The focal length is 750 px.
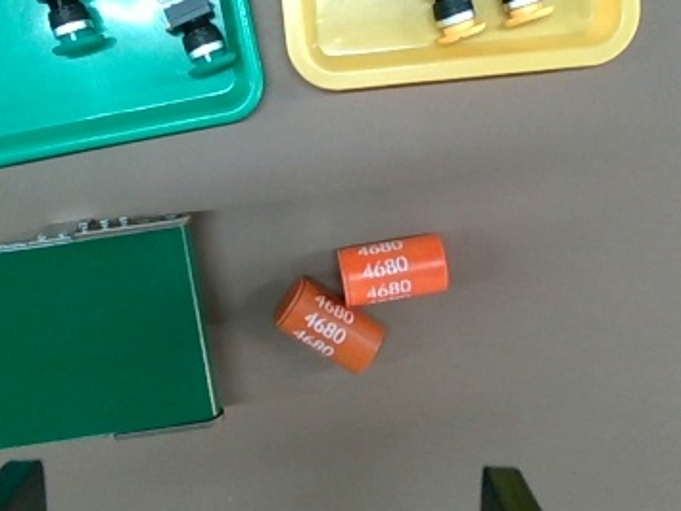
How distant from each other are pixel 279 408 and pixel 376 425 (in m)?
0.09

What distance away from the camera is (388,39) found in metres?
0.57

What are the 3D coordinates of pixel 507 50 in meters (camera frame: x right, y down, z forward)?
(0.127, -0.156, 0.560)

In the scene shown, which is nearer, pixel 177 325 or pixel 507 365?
pixel 177 325

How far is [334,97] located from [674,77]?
27.2 centimetres

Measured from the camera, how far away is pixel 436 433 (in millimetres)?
657

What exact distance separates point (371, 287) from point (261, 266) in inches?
3.69

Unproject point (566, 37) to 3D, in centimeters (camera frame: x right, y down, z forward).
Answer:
(17.5, -16.9, 57.0)

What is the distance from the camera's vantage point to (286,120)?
57.7cm

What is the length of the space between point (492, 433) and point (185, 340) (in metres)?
0.29

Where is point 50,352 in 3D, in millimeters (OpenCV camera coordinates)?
(-211, 70, 539)

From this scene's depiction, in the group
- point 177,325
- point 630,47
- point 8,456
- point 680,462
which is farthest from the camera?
point 680,462

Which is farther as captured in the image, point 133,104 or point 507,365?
point 507,365

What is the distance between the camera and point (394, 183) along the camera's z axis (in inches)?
23.52

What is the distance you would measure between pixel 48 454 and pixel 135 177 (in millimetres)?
253

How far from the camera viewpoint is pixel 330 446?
2.143 feet

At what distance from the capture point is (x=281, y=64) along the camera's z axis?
566mm

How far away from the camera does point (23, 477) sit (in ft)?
0.46

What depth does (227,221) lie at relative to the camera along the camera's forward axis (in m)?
0.59

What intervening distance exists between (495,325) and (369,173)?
0.17 metres

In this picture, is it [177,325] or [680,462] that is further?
[680,462]

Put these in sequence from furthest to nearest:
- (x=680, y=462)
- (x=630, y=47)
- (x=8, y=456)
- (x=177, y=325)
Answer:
(x=680, y=462), (x=8, y=456), (x=630, y=47), (x=177, y=325)

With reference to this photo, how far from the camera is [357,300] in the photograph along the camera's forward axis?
58.2 cm
